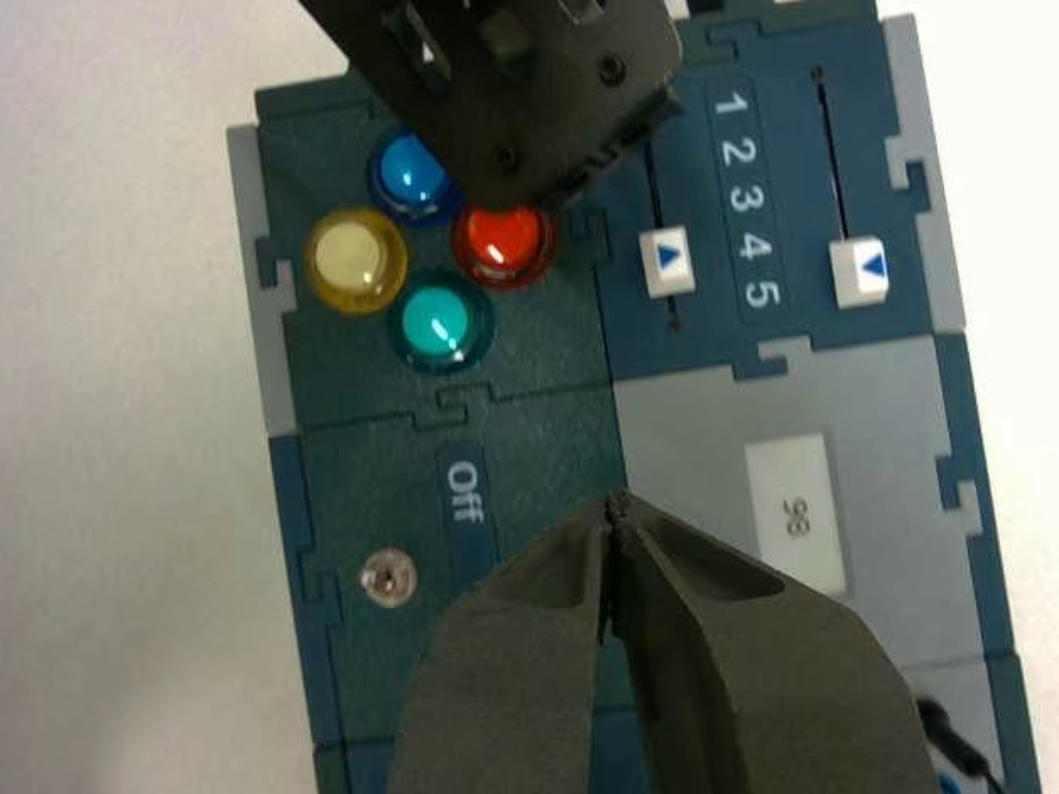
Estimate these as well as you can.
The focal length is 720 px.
one of the coloured buttons width estimate (centimeters): 3.0
the coloured buttons camera depth (centimeters): 22.1
